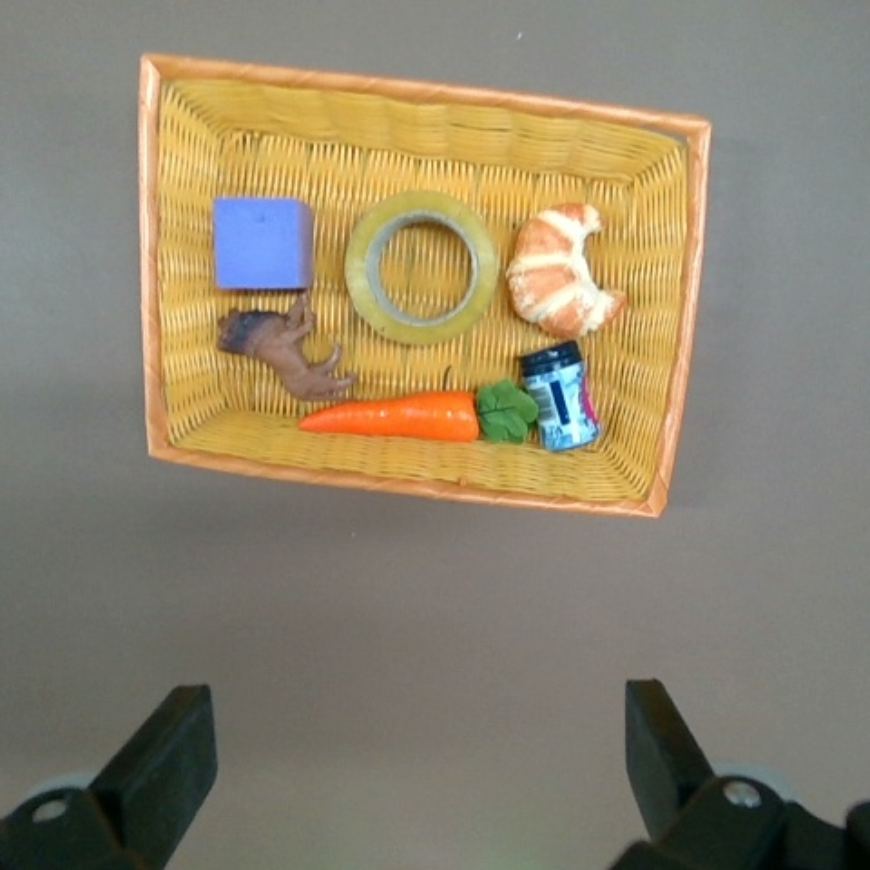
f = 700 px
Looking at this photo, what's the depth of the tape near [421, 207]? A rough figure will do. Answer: It's about 52 cm away.
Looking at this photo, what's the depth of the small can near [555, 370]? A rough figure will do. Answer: It's about 52 cm away.
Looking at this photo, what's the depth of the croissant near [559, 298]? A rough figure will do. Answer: It's about 51 cm away.
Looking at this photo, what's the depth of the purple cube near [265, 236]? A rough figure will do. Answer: It's about 49 cm away.
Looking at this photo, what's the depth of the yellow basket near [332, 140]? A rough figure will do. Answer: It's about 53 cm away.
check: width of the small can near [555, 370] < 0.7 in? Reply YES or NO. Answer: NO
